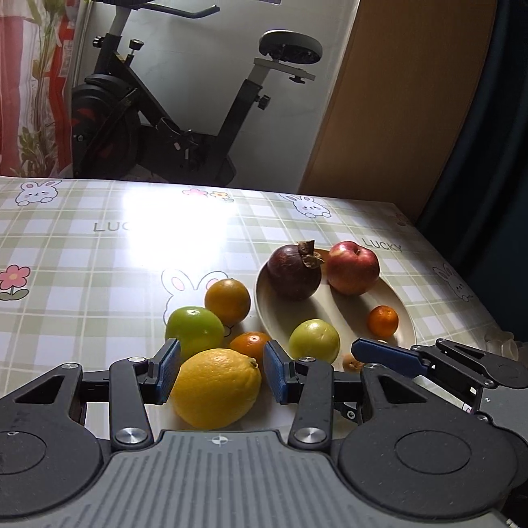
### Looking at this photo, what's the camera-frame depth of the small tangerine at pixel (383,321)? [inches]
The depth is 11.6 in.

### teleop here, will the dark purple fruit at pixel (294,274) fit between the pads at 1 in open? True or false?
False

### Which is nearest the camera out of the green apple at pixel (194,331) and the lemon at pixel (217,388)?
I'd say the lemon.

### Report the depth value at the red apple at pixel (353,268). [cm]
Looks like 31.3 cm.

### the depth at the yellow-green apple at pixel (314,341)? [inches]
Close to 9.5 in.

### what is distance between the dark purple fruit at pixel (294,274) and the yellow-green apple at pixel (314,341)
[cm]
I get 7.7 cm.

